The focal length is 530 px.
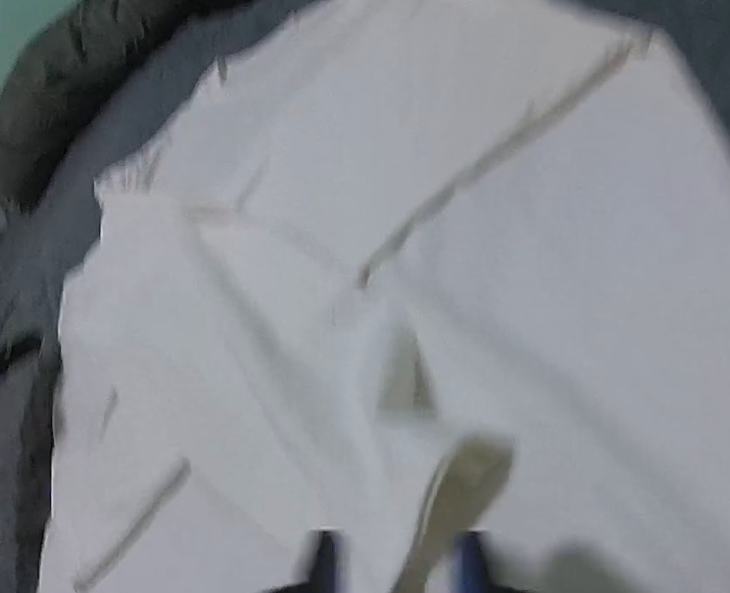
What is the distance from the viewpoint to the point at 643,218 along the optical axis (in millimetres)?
171

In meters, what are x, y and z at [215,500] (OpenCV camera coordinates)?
(-0.077, 0.099, 0.241)

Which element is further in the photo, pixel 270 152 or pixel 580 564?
pixel 270 152

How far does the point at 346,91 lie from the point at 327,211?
104 millimetres

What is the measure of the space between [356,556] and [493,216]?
14.7 centimetres

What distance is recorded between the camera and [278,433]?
0.758 ft

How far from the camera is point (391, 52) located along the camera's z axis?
1.051 feet

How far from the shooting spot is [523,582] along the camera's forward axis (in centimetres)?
13.6

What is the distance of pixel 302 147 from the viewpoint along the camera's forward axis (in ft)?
1.070

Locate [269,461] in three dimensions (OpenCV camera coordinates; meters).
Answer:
(-0.044, 0.074, 0.227)

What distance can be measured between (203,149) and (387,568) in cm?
38.6

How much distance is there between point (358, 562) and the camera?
6.86 inches

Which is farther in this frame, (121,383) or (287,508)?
(121,383)

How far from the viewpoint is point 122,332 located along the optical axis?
0.369 m

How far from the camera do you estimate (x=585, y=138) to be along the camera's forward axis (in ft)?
0.670

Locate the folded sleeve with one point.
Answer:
[450,520]

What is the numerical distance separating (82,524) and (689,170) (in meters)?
0.415
